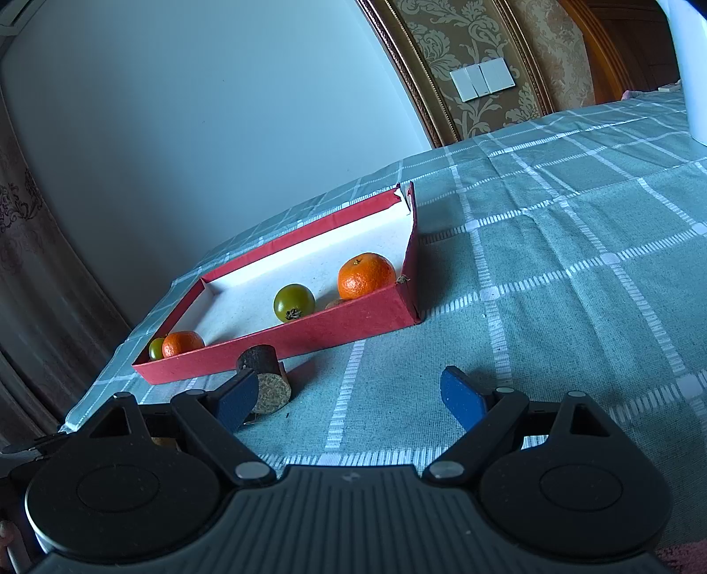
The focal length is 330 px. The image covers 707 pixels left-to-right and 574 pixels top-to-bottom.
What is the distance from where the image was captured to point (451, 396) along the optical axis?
4.86 inches

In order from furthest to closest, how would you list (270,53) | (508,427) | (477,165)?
(270,53) > (477,165) > (508,427)

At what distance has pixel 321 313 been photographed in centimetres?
21.3

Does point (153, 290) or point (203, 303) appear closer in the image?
point (203, 303)

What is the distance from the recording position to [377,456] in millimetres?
145

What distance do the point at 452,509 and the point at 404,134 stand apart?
930mm

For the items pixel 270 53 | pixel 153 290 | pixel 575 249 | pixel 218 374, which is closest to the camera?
pixel 575 249

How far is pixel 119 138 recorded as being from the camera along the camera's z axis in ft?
2.561

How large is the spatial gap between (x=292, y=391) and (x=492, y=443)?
0.169m

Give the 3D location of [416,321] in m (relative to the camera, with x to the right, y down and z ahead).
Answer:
(0.044, 0.018, 0.211)

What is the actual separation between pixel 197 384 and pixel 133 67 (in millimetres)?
1028

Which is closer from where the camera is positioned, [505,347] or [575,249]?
[505,347]

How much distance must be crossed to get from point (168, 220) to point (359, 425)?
0.999m

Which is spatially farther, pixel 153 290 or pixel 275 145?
pixel 153 290

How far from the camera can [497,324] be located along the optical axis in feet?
0.575

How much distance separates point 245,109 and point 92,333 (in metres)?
0.918

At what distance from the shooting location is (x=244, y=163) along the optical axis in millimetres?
857

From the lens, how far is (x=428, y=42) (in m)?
0.644

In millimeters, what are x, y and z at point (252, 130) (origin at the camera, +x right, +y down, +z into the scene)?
(-269, -457, 813)

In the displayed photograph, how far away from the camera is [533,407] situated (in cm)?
8.4

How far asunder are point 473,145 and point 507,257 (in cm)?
39.5

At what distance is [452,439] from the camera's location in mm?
133

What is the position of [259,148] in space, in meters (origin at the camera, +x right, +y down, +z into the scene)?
(-0.251, -0.409, 0.839)
